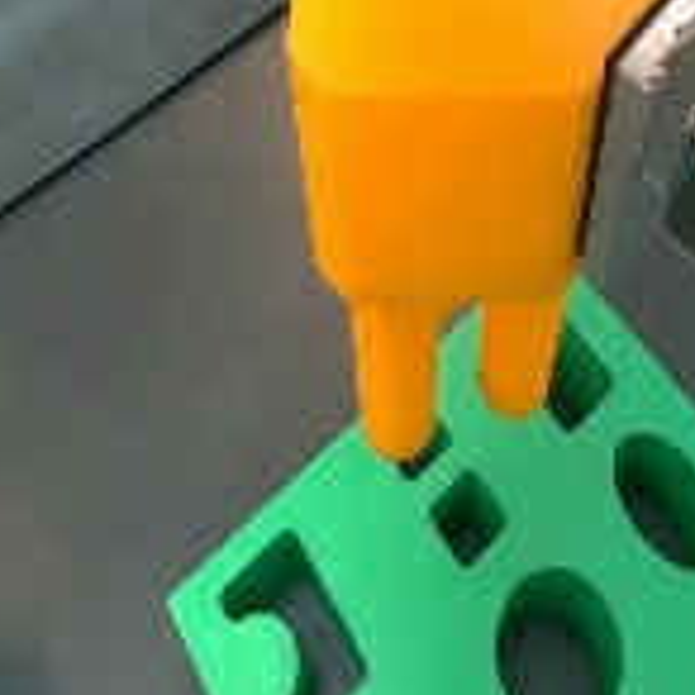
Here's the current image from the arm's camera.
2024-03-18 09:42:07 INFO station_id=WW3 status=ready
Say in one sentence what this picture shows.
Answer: An orange gripper with two rounded fingers is over a green piece with cut-out holes of various shapes, on a grey surface.
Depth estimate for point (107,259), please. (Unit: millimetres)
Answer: From the viewpoint of this photo, point (107,259) is 480 mm away.
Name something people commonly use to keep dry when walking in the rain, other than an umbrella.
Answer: A raincoat
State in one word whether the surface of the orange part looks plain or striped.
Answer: Plain
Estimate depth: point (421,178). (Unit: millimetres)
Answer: Looking through the camera, point (421,178) is about 114 mm away.
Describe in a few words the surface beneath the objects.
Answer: A smooth dark grey surface
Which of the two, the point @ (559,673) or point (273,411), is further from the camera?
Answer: Out of the point @ (559,673) and point (273,411), the one further from the camera is point (273,411).
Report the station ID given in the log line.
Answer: The station ID is WW3.
